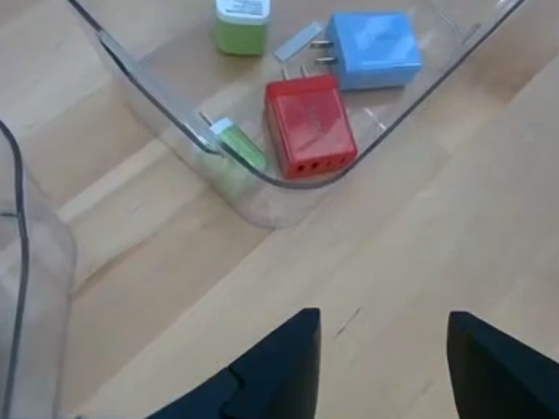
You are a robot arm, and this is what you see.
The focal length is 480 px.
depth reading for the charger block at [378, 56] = 32 cm.
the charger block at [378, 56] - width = 6 cm.
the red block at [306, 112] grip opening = 5 cm.
